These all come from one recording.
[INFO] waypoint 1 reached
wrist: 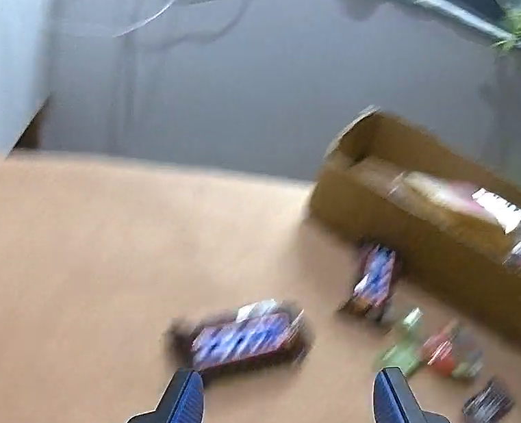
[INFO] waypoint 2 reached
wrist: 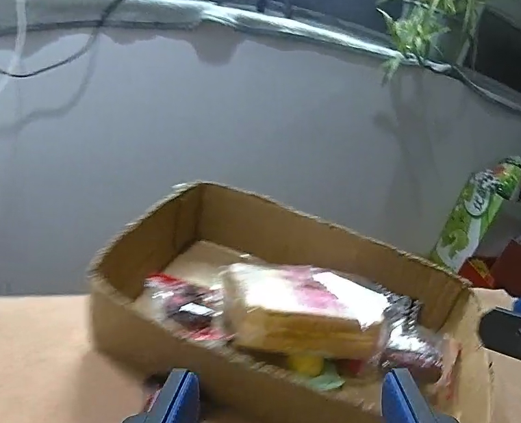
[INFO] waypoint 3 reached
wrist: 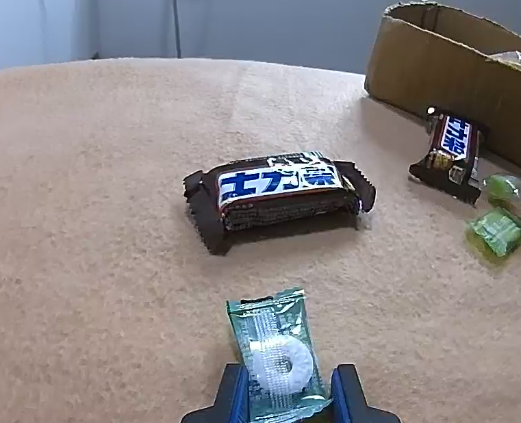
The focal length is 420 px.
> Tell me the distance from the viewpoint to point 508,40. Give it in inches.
about 13.0 inches
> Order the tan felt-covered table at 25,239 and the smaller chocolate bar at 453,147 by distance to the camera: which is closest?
the tan felt-covered table
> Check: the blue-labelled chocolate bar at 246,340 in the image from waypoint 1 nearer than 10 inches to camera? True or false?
true
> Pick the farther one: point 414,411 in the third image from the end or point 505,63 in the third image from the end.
point 505,63 in the third image from the end
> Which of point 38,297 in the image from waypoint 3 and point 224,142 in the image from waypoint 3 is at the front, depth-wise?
point 38,297 in the image from waypoint 3
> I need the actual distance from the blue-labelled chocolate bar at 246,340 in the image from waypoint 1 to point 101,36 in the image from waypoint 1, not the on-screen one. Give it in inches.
about 24.0 inches
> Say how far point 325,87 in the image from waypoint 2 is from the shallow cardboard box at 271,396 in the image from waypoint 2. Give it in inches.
about 22.6 inches
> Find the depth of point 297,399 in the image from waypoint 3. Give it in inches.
about 4.3 inches
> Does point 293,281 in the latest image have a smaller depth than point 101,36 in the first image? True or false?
true
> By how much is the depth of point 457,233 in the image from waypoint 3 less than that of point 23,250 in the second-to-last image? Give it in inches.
19.3 inches
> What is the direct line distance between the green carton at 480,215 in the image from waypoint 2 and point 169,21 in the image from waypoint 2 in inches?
about 28.9 inches
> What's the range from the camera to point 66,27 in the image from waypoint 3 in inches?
about 21.0 inches
